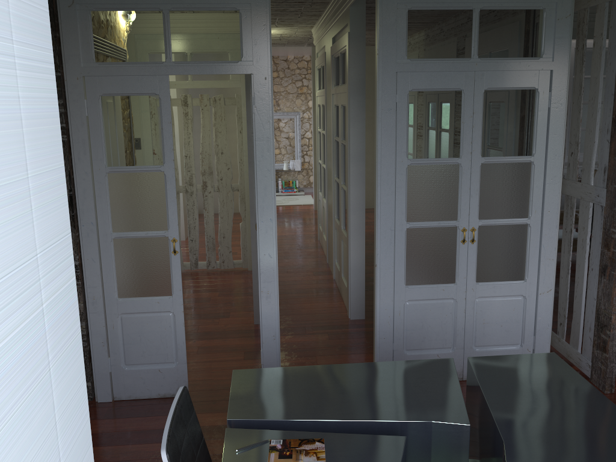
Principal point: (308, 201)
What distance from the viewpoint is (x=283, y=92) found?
38.2ft

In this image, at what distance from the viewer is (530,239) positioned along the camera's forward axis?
370 cm

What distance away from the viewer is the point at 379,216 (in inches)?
141

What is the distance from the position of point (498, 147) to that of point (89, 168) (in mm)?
2668

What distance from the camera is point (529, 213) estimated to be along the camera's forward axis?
3.68 meters

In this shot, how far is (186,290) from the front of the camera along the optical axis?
5.83m

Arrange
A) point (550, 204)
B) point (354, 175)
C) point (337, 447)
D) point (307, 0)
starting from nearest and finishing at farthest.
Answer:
point (337, 447) < point (550, 204) < point (354, 175) < point (307, 0)

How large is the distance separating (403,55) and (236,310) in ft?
9.91

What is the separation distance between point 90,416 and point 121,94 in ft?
6.88

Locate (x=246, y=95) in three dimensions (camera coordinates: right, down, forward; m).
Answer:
(-0.52, -0.89, 4.53)

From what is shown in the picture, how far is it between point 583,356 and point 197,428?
3051 millimetres

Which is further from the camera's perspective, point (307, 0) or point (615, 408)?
point (307, 0)

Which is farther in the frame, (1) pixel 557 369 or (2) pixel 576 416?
(1) pixel 557 369

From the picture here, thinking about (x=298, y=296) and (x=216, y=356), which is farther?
(x=298, y=296)

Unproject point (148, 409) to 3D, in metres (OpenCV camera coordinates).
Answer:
(-1.07, 1.39, 3.55)

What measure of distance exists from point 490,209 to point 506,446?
6.12ft

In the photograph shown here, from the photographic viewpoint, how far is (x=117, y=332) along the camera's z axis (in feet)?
11.7

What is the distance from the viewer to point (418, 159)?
3547mm

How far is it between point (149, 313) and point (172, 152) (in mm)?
1108

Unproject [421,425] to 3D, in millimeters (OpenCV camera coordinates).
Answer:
(482, 954, 2264)

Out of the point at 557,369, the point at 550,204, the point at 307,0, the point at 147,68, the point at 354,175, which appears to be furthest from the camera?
the point at 307,0

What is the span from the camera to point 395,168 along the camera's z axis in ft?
11.6

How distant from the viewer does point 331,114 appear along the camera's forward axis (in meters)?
5.81
